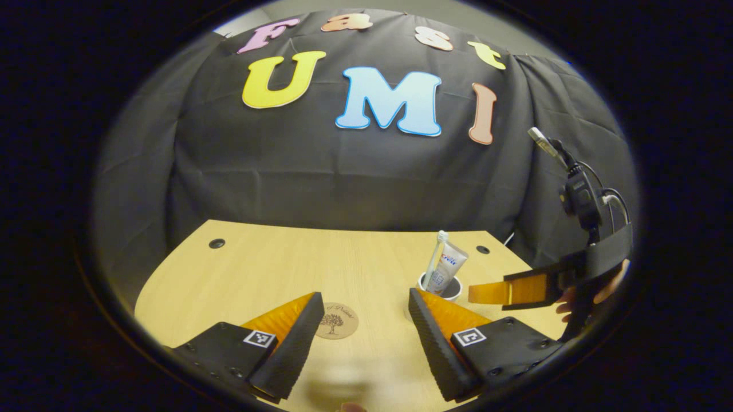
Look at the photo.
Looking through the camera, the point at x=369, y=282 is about 40.0 centimeters away.
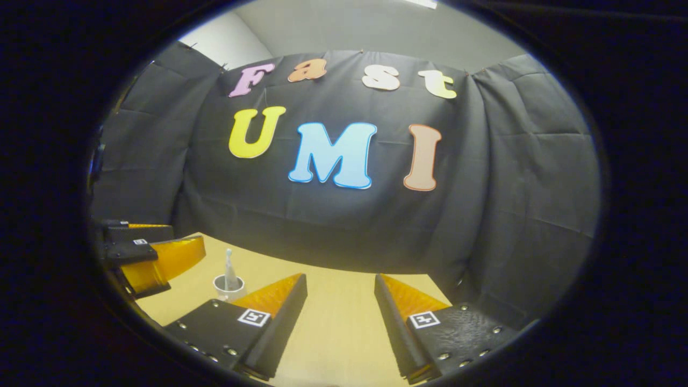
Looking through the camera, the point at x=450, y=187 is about 64.9 centimeters away.
